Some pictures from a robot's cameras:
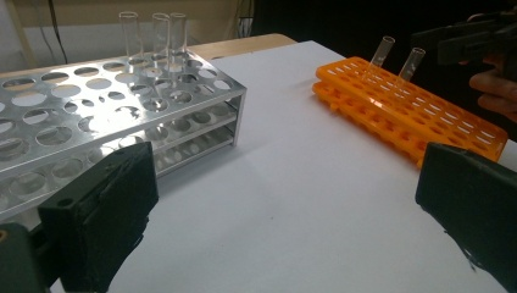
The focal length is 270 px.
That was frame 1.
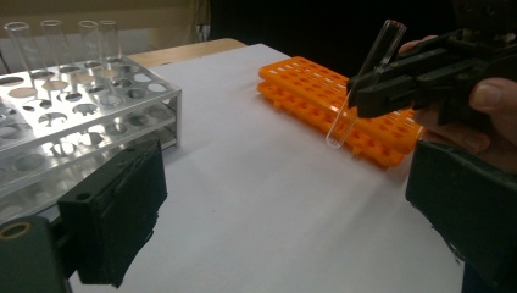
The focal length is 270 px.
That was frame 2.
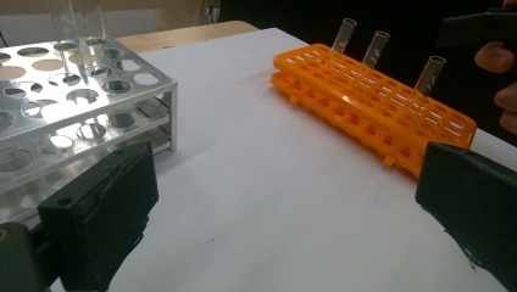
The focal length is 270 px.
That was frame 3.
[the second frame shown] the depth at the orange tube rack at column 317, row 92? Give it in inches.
15.1 in
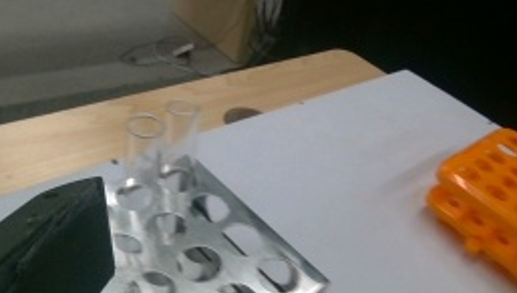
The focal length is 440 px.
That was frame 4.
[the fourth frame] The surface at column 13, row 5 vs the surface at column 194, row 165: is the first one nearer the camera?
No
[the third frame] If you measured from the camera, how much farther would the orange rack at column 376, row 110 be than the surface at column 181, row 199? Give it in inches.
3.2 in
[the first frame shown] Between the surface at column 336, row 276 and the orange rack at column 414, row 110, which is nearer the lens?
The surface at column 336, row 276
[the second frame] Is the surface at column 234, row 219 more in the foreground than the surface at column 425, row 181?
No
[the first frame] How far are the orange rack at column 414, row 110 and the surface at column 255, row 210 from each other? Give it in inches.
10.1 in
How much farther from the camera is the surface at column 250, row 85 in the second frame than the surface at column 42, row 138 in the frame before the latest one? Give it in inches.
11.7 in
